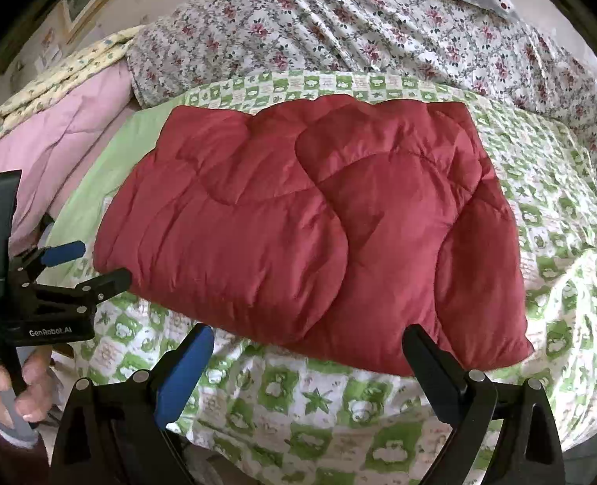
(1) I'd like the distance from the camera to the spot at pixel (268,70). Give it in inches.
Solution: I'd estimate 20.7 inches.
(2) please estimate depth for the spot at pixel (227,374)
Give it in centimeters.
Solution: Roughly 21.9 centimeters from the viewpoint.
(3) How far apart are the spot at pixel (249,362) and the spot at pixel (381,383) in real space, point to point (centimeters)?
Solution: Straight line: 12.8 centimeters.
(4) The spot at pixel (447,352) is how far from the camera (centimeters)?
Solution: I'd estimate 7.2 centimeters.
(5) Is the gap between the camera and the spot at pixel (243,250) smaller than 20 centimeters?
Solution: Yes.
